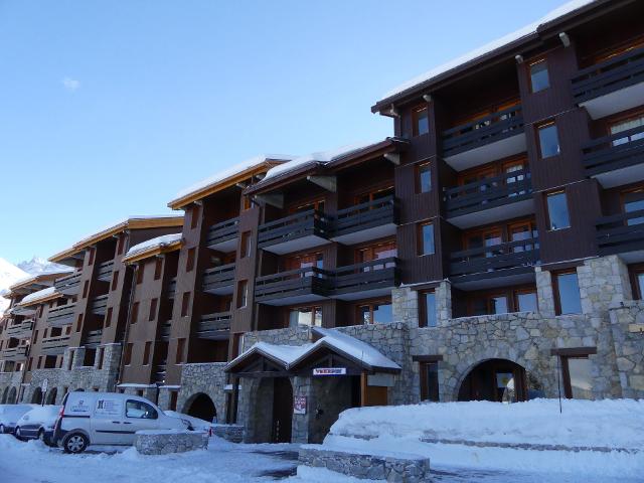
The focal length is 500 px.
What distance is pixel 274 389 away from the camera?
78.4ft

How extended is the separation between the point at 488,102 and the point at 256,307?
1623 centimetres

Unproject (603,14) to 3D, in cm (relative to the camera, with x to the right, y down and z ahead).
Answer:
(1068, -862, 1880)

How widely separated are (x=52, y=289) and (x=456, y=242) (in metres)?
45.9

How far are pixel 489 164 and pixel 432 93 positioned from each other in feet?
14.5

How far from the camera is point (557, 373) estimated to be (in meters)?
16.0

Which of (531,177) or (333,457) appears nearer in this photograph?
(333,457)

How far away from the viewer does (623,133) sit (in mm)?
17422

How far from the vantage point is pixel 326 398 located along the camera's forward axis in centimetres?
2053

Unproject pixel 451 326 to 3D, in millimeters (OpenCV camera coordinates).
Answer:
(5167, 3398, 19781)

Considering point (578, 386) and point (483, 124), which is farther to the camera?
point (483, 124)

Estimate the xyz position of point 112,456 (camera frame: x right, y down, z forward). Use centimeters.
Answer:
(-605, 620, 1428)

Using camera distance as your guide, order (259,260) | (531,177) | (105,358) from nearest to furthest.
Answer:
(531,177) → (259,260) → (105,358)

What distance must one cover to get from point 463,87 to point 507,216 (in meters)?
6.64

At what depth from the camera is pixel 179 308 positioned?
109ft

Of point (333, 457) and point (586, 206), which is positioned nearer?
point (333, 457)

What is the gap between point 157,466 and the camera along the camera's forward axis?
12539 mm

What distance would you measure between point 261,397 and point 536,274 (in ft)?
43.5

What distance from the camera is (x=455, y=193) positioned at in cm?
2280

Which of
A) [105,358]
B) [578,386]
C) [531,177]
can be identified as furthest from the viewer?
[105,358]

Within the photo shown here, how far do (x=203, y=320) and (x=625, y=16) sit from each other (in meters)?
27.2

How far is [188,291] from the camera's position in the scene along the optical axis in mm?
33031

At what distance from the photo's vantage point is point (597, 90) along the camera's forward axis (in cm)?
1838
